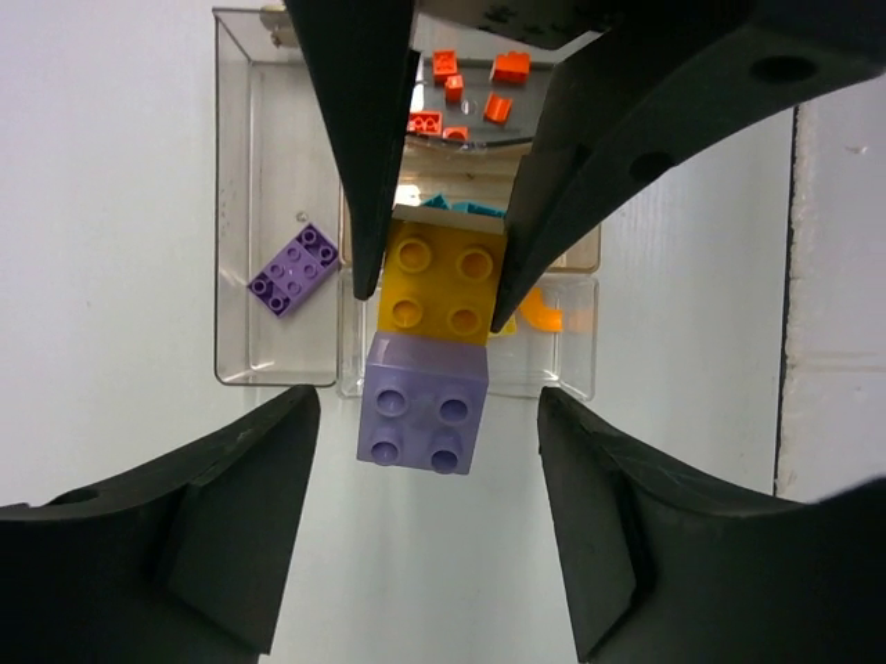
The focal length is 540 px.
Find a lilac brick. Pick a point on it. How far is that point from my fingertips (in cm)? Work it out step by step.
Where the fingertips would meet: at (425, 399), depth ≈ 14.9 cm
Lilac brick: at (425, 386), depth ≈ 13.9 cm
Forward = object depth − fingertip depth = 13.9 − 14.9 = -1.0 cm
Right of the fingertips ≈ 0.0 cm
Down from the fingertips ≈ -0.4 cm
Straight-line distance = √(forward² + right² + down²) = √((-1.0)² + 0.0² + (-0.4)²) = 1.1 cm
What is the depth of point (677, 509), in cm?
6.4
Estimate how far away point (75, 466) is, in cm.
38.7
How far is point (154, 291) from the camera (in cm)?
38.3
